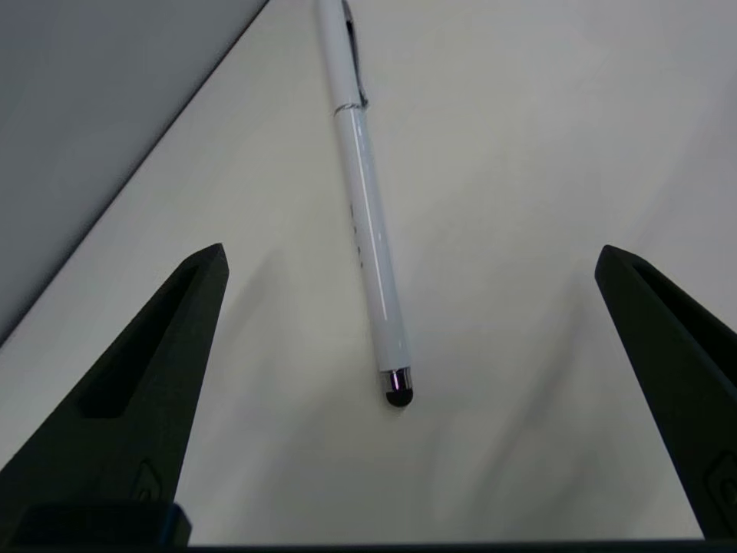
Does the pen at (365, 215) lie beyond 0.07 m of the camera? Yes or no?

yes

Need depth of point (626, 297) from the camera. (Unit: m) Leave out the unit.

0.107

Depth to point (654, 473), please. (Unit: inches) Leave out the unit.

5.7

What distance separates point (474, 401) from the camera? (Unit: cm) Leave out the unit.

15.2

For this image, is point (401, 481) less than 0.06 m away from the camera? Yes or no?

no

